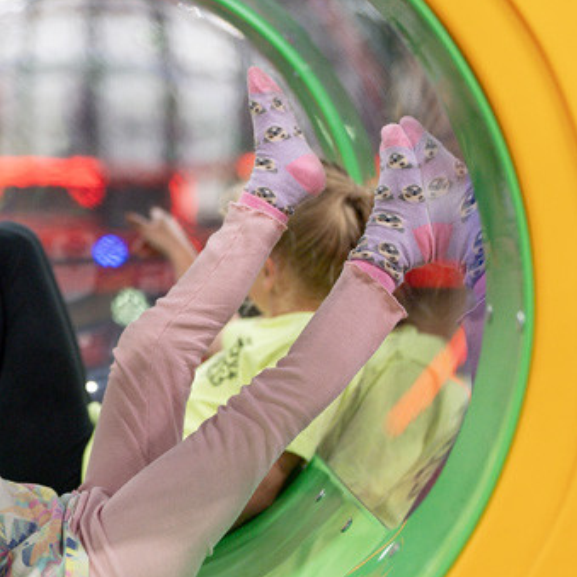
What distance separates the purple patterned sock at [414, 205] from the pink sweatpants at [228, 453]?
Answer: Around 0.33 m, point to point.
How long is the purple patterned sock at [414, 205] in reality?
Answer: Roughly 0.17 m.
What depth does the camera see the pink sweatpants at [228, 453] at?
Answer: Somewhere near 1.93 m.
